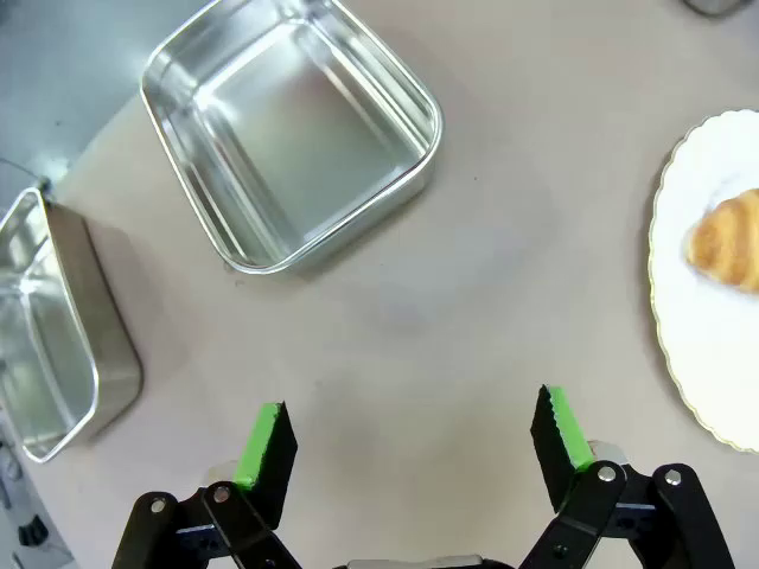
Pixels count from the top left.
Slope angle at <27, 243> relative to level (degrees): 80°
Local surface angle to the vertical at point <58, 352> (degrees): 88°
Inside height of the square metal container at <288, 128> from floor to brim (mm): 55 millimeters
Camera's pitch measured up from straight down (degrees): 11°
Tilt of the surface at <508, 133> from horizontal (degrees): 0°
